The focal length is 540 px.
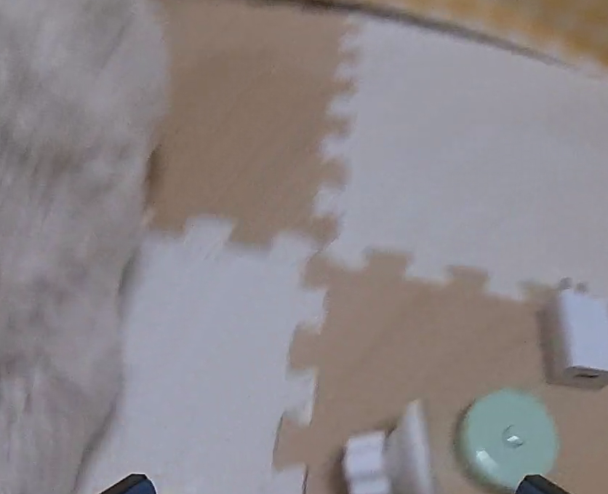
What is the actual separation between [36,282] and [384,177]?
0.227 m

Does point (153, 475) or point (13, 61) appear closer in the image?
point (13, 61)

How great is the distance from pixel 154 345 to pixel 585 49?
46.9 cm

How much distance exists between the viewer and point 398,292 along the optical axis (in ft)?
0.927

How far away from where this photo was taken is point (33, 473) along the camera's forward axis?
0.526 feet

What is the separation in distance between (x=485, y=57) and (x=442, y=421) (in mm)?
351

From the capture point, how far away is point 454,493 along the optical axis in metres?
0.217

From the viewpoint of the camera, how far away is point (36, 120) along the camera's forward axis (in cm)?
15.6

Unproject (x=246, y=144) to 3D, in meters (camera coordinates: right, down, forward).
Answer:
(-0.036, -0.066, 0.338)

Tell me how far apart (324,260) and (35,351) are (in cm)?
16.5

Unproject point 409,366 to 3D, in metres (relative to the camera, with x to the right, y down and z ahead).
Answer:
(0.052, 0.058, 0.256)

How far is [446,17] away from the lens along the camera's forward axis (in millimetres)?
464

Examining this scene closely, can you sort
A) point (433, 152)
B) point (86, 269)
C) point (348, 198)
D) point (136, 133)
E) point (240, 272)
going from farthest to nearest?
point (433, 152) > point (348, 198) > point (240, 272) > point (136, 133) > point (86, 269)

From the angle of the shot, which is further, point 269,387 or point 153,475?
point 269,387

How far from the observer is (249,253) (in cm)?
28.6

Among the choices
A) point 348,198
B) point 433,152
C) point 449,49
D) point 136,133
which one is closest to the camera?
point 136,133

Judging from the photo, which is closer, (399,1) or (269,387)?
(269,387)

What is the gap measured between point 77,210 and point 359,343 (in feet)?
0.483

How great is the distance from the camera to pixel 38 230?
16.3 centimetres

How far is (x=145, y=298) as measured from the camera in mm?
261

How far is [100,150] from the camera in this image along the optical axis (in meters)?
0.193

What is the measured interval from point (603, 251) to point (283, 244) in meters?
0.214

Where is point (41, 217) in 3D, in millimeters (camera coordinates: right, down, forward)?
(-86, -13, 164)
